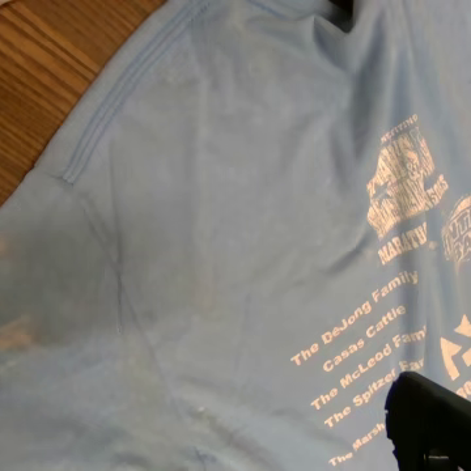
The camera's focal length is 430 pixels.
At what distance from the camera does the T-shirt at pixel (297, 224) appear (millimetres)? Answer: 272
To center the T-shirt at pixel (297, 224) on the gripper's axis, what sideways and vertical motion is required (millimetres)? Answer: right by 70 / down by 41
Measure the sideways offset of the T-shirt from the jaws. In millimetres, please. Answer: right by 70
